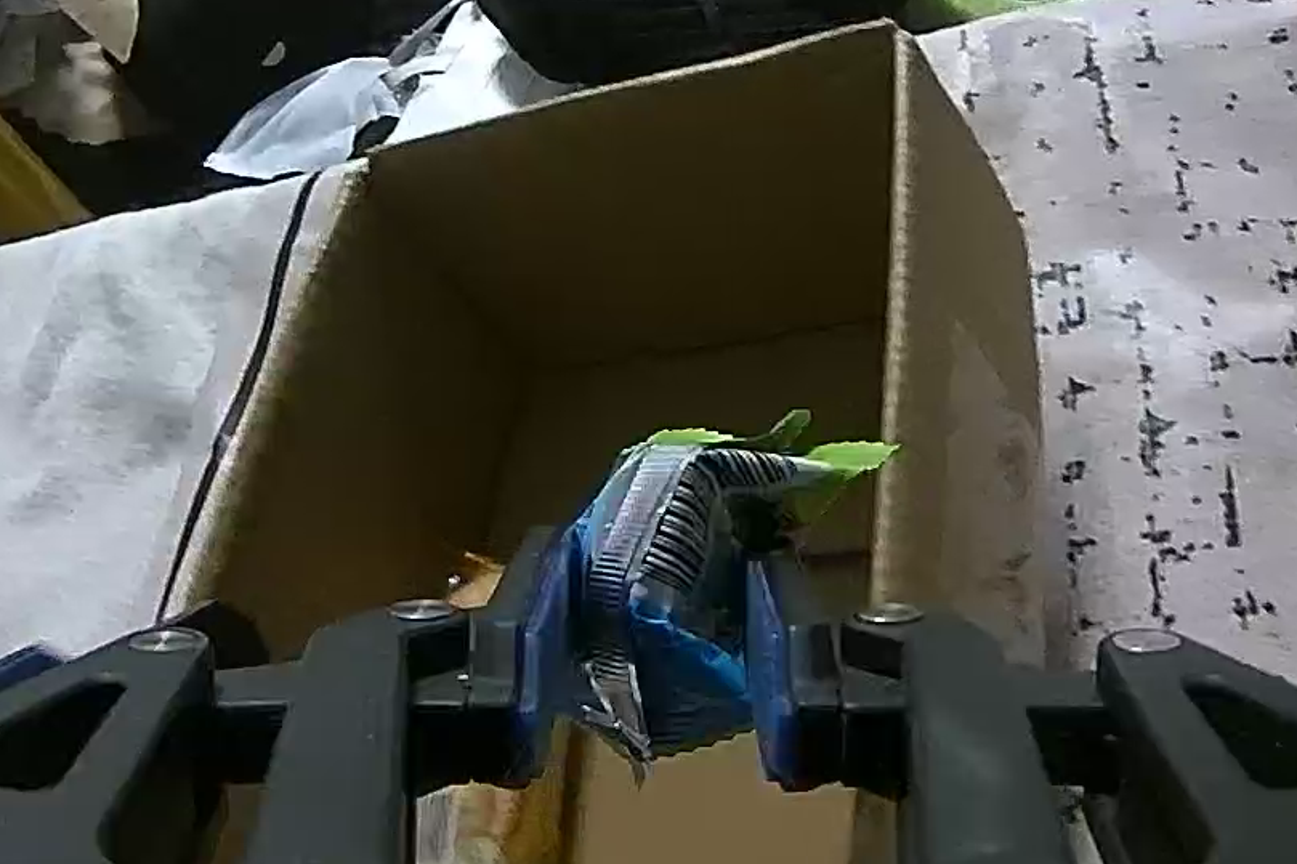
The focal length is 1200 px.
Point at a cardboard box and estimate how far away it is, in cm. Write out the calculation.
Location: (730, 246)
Edge pixels: (271, 338), (1034, 341)
Size in the image = sqrt((1034 - 271)^2 + (341 - 338)^2) = 763 px
Actual size ≈ 17.6 cm
Depth = focal length * actual size / size in the image = 1200 * 17.6 / 763 = 27.7 cm
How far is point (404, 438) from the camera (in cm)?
30.5
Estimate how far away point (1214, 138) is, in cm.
31.4
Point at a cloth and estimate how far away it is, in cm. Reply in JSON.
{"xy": [1248, 165], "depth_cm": 30.5}
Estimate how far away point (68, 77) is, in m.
1.40
